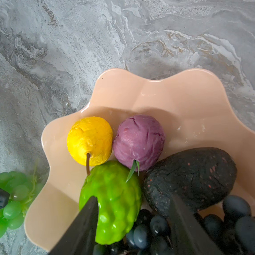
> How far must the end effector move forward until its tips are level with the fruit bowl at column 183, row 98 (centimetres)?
8.5
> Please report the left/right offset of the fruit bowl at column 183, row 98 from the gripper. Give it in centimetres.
right 5.4
